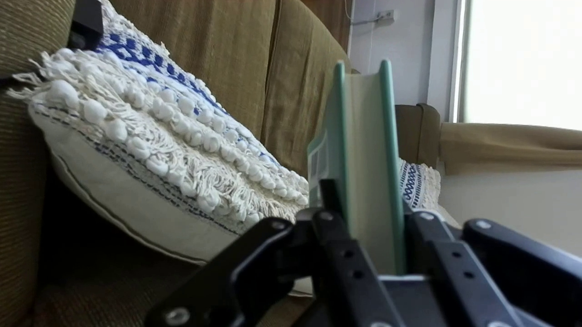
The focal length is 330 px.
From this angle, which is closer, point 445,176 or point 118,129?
point 118,129

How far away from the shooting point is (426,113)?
1.804 metres

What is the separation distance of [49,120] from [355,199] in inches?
7.45

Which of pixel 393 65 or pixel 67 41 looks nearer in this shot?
pixel 67 41

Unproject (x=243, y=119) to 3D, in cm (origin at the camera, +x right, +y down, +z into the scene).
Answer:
(-11.7, -10.7, 77.7)

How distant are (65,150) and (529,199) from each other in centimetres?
216.3

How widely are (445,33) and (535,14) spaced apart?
1.516 ft

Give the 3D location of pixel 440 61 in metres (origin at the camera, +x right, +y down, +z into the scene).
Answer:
(0.928, -0.654, 2.117)

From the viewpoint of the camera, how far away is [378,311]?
0.072 metres

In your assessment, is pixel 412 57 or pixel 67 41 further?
pixel 412 57

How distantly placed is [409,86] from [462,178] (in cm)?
67.8

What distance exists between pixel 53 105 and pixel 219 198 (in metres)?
0.129

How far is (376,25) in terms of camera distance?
2.387 metres

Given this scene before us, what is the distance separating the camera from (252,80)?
0.796 m

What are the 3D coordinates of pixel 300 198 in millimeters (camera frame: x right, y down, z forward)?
(8, 38, 374)

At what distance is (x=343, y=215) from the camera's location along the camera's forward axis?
0.138 metres

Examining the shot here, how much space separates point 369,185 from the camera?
0.141 meters

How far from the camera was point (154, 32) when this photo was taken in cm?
55.4

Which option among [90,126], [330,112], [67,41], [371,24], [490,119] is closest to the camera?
[330,112]

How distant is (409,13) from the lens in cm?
227.1

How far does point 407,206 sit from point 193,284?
8.9 centimetres

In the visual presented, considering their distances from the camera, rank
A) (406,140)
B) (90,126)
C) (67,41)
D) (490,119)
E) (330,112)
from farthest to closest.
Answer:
1. (490,119)
2. (406,140)
3. (67,41)
4. (90,126)
5. (330,112)

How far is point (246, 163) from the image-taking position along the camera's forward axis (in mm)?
326
